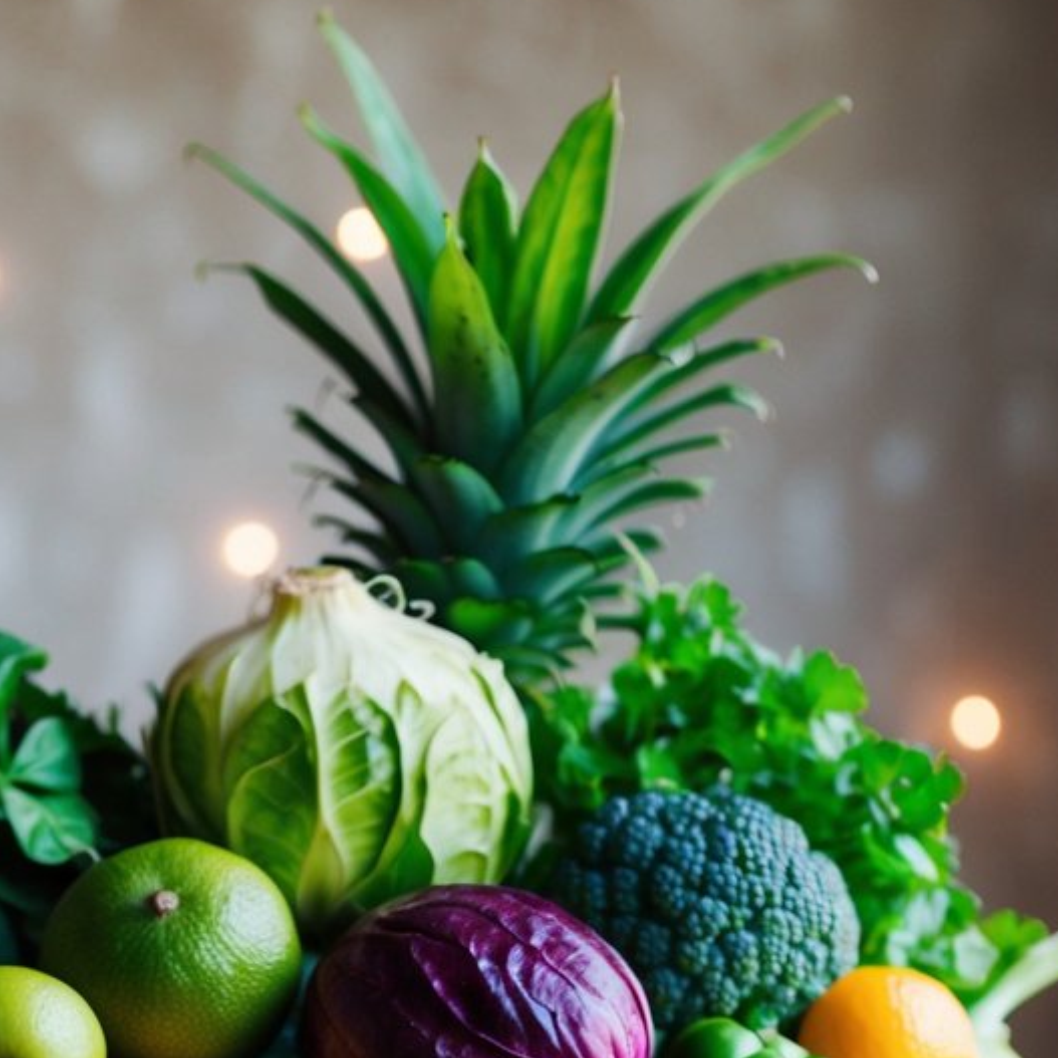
I want to know how far the pineapple at <514, 378> is from the camera. I'd estimate 972 mm.
Report the depth value at the purple cabbage at <476, 1040>. Close to 814 mm.
Distance of the spot at pixel <408, 1036> from the lens? It's about 817 mm away.
how far away is the leafy green bunch at <781, 763> from the camera in this shot It's 940 mm away.
What depth would a depth sensor at the camera report for the spot at pixel <426, 480>? 985 mm or so.
From where this photo was taken, how far away is the spot at pixel <496, 573>? 995 mm.
